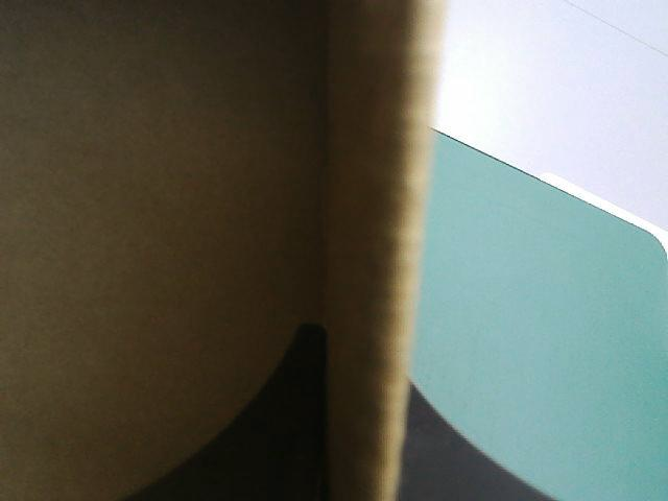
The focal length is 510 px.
[request] I'd like the distance from the camera to point (603, 346). [inches] Use a full sentence.
[reply] Measured from the camera, point (603, 346) is 20.4 inches away.
[request] Which sits in front relative to the camera, point (503, 58) or point (446, 280)? Use a full sentence.
[reply] For point (503, 58) versus point (446, 280), closer to the camera is point (446, 280).
[request] farther from camera: point (461, 310) or point (497, 39)? Use a full sentence.
[reply] Given point (461, 310) and point (497, 39), the farther one from the lens is point (497, 39).
[request] For this image, is the camera closer to point (603, 115) or not, when compared with point (598, 416)? True or false?
[reply] false
